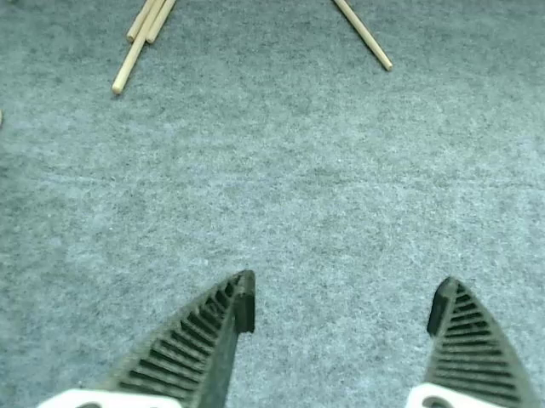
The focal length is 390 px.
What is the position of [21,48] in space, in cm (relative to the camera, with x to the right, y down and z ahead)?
(-15.8, -9.7, 24.5)

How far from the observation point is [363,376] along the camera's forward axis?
6.84 inches

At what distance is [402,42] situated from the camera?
28.2cm

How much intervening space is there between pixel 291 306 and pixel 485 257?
0.109 meters

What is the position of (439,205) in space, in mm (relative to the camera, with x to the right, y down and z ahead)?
(96, 2, 218)

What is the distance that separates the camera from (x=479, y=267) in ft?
0.669

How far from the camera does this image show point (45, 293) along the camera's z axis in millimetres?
178

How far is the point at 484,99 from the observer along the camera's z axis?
262 millimetres

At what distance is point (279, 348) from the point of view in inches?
6.88

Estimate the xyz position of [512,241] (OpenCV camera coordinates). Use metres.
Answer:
(0.133, 0.022, 0.213)

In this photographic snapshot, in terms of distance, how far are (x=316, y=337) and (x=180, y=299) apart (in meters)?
0.065

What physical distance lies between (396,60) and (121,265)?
8.81 inches

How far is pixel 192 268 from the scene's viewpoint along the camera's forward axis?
189mm

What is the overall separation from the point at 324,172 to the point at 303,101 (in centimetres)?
5.4

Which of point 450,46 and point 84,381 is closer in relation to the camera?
point 84,381

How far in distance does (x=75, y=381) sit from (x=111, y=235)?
6.6cm

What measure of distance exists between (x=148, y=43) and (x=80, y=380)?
20.4 cm

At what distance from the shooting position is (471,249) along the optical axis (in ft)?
0.683

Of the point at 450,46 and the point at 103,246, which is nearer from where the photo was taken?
the point at 103,246

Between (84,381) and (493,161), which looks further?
(493,161)

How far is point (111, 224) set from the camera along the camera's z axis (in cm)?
19.6
